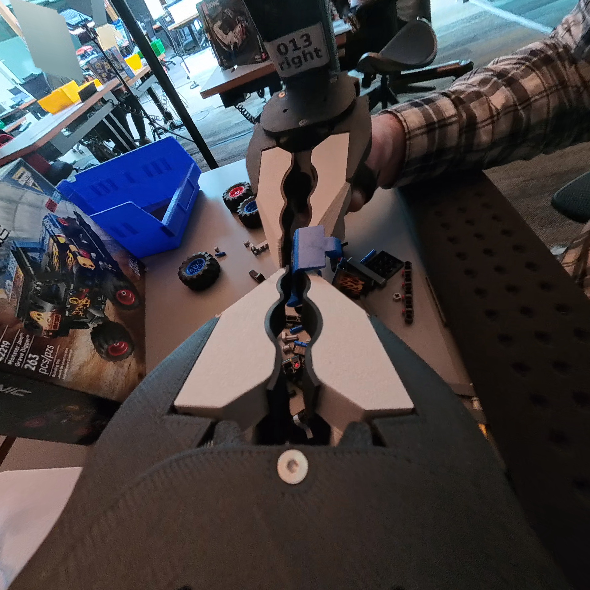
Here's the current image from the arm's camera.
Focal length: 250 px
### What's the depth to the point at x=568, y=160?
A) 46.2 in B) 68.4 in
A

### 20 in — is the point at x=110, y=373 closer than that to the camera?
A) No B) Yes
B

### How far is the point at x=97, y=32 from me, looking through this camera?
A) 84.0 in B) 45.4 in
A

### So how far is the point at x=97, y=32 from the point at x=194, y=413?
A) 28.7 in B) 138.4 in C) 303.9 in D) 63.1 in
B

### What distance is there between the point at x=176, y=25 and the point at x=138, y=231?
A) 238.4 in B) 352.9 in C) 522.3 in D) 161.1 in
A

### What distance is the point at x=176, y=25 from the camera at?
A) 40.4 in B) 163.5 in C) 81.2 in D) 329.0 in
B

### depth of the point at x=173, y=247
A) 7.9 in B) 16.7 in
B

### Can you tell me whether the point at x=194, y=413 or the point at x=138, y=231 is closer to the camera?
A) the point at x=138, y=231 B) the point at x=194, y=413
B

